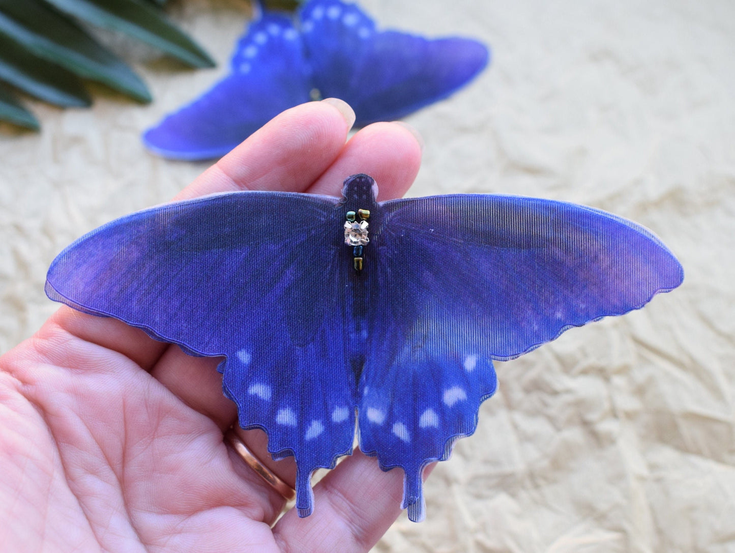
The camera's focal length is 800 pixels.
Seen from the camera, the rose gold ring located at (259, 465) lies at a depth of 15.7 cm.
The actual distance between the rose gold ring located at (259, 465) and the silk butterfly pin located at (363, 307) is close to 4.0 cm.
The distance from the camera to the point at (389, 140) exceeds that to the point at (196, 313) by 2.2 cm.
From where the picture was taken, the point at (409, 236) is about 14.4 cm away.
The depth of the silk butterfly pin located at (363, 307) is 14.5 cm.
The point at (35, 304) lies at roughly 19.0 cm from the camera.
